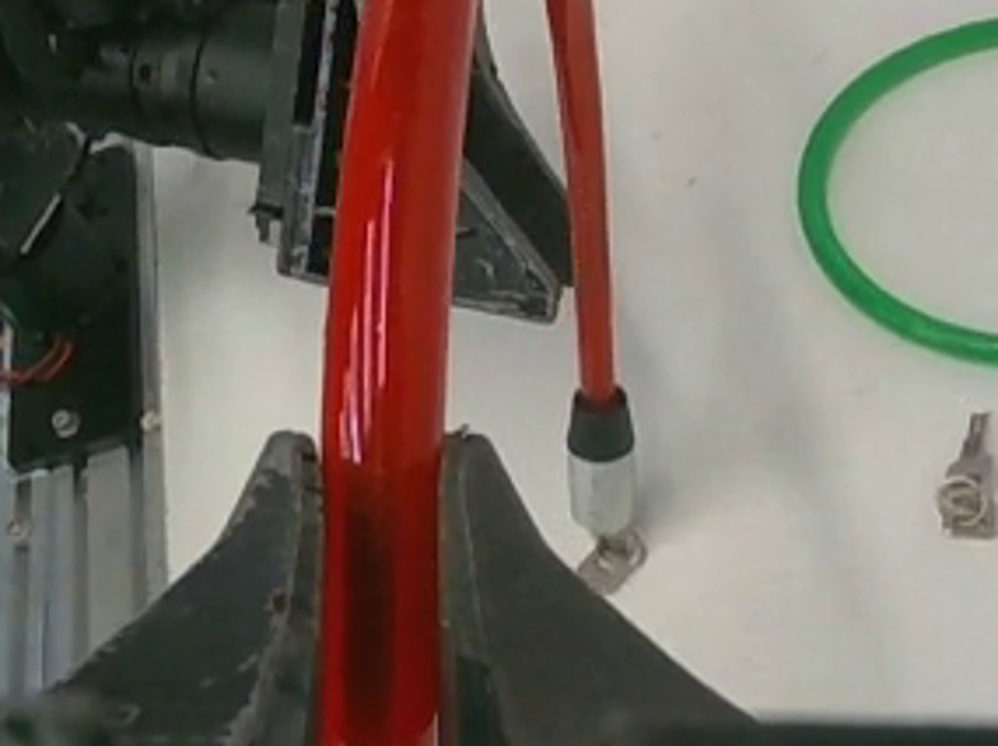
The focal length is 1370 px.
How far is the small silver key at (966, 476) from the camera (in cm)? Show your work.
Physical size ~ 4.2 cm
Endpoints: (966, 429), (966, 537)
Size in the image = 537 - 429 = 108 px
Distance = focal length * physical size / size in the image = 1370 * 4.2 / 108 = 53.3 cm
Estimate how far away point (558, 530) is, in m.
0.551
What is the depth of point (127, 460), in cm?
65.1
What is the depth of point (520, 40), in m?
0.721
